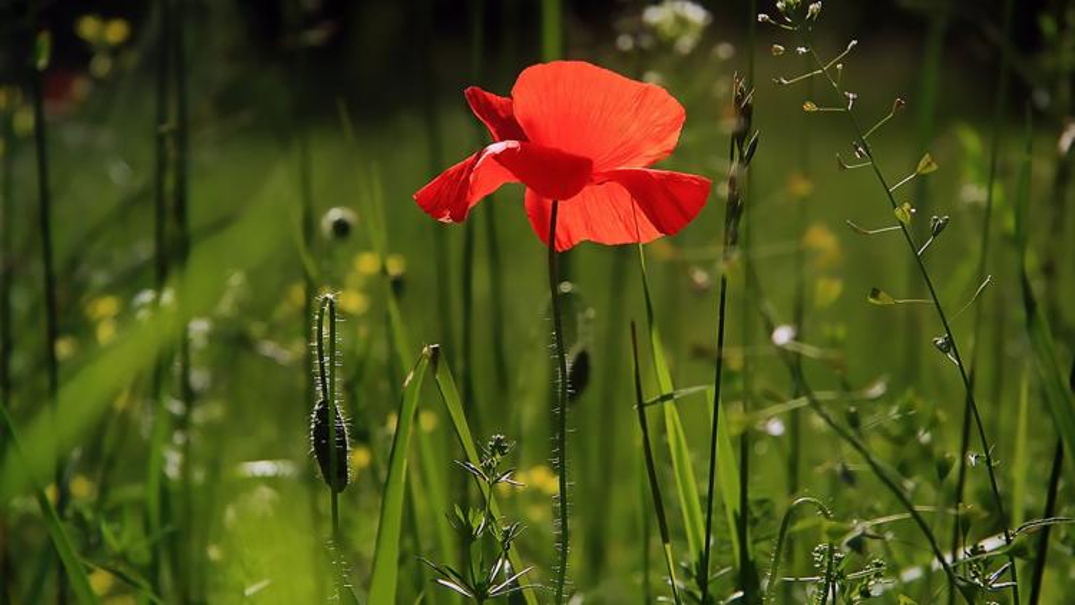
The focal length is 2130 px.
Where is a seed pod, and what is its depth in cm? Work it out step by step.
Pixel: (323, 445)
Edge pixels: (321, 399), (338, 492)
Apparent size = sqrt((338 - 321)^2 + (492 - 399)^2) = 95 px
Physical size ≈ 2.2 cm
Depth = focal length * physical size / apparent size = 2130 * 2.2 / 95 = 49.3 cm
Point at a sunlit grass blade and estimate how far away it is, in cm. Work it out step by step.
Pixel: (675, 432)
Edge pixels: (638, 248), (695, 561)
Apparent size = sqrt((695 - 638)^2 + (561 - 248)^2) = 318 px
Physical size ≈ 8.1 cm
Depth = focal length * physical size / apparent size = 2130 * 8.1 / 318 = 54.3 cm
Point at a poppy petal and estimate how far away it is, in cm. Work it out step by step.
Pixel: (621, 208)
Edge pixels: (531, 224), (708, 194)
Apparent size = sqrt((708 - 531)^2 + (224 - 194)^2) = 180 px
Physical size ≈ 4.5 cm
Depth = focal length * physical size / apparent size = 2130 * 4.5 / 180 = 53.2 cm
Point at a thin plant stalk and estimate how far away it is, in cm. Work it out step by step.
Pixel: (935, 303)
Edge pixels: (801, 32), (1016, 599)
Apparent size = sqrt((1016 - 801)^2 + (599 - 32)^2) = 606 px
Physical size ≈ 13.3 cm
Depth = focal length * physical size / apparent size = 2130 * 13.3 / 606 = 46.7 cm
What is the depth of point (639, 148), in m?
0.507
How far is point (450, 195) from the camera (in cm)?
50.6
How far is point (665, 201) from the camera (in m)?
0.501
